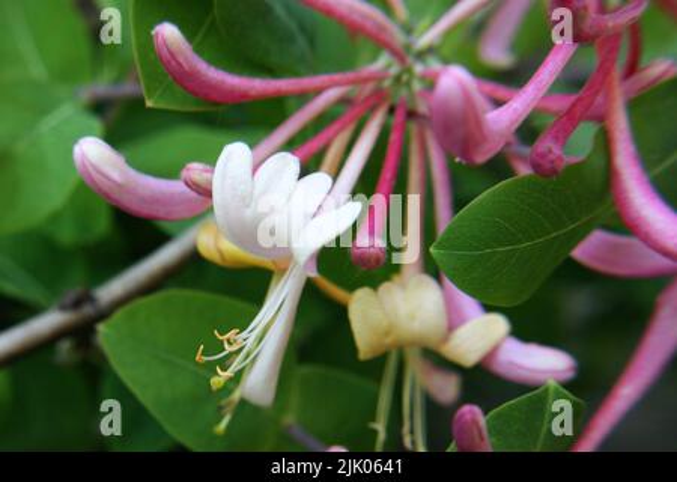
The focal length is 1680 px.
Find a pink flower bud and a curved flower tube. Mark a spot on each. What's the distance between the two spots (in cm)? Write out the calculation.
Pink flower bud: pixel (134, 184), depth: about 24.0 cm
Curved flower tube: pixel (468, 308), depth: about 25.9 cm
Offset in the image plane: about 5.2 cm
Depth offset = 25.9 - 24.0 = 1.9 cm
Distance = sqrt(offset in the image plane^2 + depth offset^2) = sqrt(5.2^2 + 1.9^2) = 5.5 cm
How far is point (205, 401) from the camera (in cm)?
27.2
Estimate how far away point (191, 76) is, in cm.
23.8
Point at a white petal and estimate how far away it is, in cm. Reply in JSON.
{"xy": [273, 350], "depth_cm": 24.9}
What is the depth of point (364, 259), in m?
0.23
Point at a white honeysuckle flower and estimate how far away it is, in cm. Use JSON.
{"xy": [273, 237], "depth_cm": 23.4}
